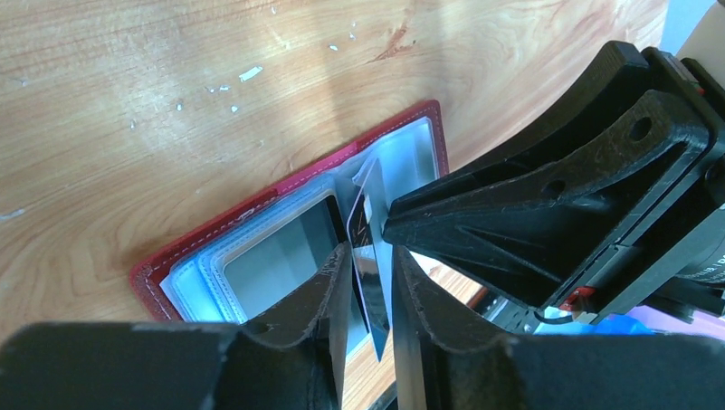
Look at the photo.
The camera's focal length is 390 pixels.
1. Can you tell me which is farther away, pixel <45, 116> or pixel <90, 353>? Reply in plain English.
Seen from the camera, of pixel <45, 116> and pixel <90, 353> the further one is pixel <45, 116>.
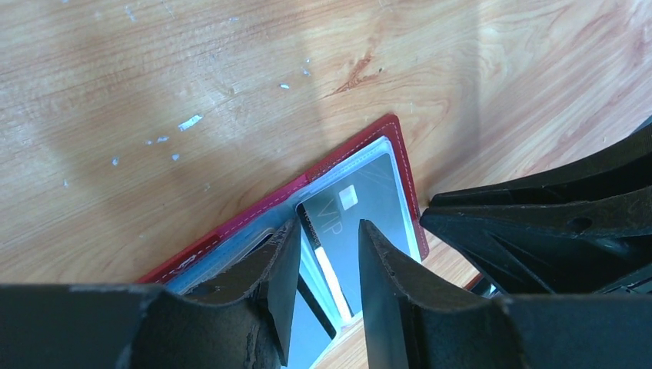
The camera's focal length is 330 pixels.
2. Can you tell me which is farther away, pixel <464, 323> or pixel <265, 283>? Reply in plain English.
Seen from the camera, of pixel <464, 323> and pixel <265, 283> the further one is pixel <265, 283>.
